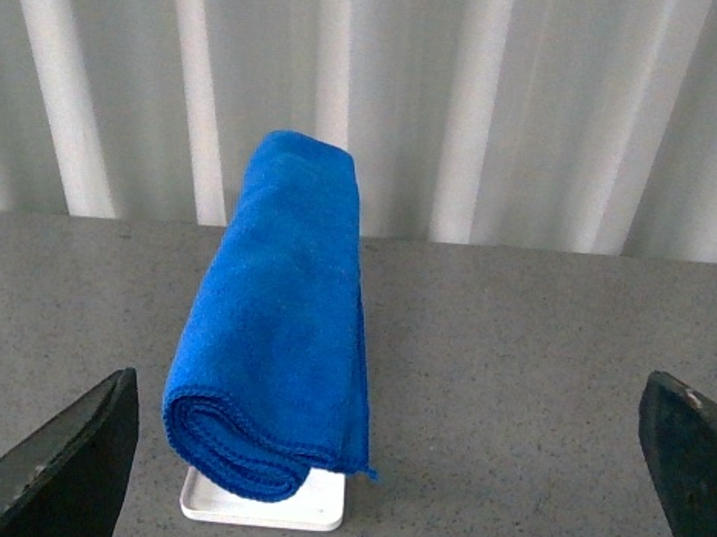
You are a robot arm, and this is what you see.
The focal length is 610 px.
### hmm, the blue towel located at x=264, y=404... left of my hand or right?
Should be left.

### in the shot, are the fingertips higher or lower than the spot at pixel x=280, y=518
The fingertips are higher in the shot.

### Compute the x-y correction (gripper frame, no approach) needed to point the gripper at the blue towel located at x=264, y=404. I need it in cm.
Aligning the claw with the blue towel located at x=264, y=404 in the gripper frame takes 3.9 cm to the left and 13.3 cm down.

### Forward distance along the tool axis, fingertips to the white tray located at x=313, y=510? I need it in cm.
That'd be 19.0 cm.

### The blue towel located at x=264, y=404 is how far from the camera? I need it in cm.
About 29.2 cm.

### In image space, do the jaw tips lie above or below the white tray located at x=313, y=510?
In the photo, the jaw tips are above the white tray located at x=313, y=510.

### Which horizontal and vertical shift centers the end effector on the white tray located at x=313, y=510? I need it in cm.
Just 1.8 cm to the left and 27.0 cm down.

